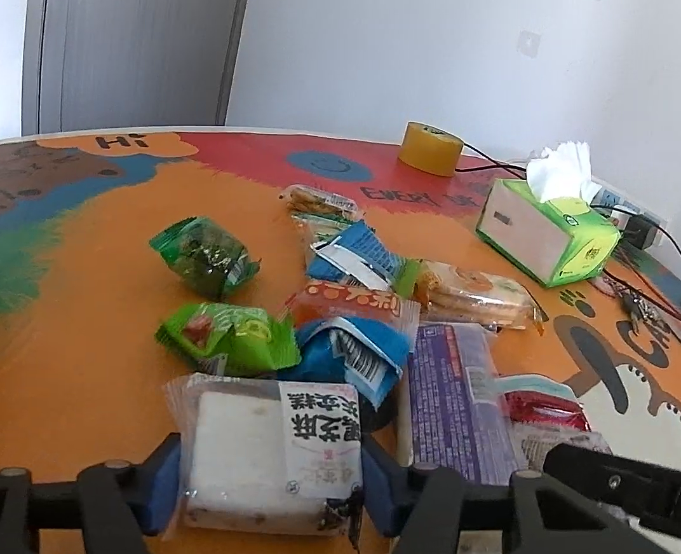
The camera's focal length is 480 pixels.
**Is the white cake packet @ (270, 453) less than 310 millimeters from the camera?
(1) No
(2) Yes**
(2)

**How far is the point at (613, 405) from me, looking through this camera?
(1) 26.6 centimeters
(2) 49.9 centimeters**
(1)

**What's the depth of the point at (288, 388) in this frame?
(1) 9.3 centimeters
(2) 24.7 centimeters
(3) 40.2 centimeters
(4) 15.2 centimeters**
(4)

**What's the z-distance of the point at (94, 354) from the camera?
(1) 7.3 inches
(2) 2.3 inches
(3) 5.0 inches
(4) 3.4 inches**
(1)

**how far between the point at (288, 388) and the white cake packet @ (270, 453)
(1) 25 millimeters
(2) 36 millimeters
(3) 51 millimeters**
(1)

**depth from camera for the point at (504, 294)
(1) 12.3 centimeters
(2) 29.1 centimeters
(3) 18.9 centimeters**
(2)

